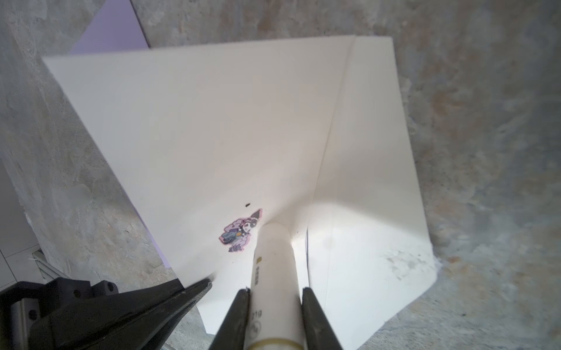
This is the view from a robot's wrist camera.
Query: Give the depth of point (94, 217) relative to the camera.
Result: Close to 28.2 cm.
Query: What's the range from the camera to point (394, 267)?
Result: It's about 12.3 cm away.
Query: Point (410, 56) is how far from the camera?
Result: Point (410, 56) sits about 9.1 cm away.
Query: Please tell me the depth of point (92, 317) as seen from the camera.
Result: It's about 10.9 cm away.
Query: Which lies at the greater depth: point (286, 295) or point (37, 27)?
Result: My answer is point (37, 27).
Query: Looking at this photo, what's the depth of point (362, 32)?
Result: Estimated at 9.5 cm.
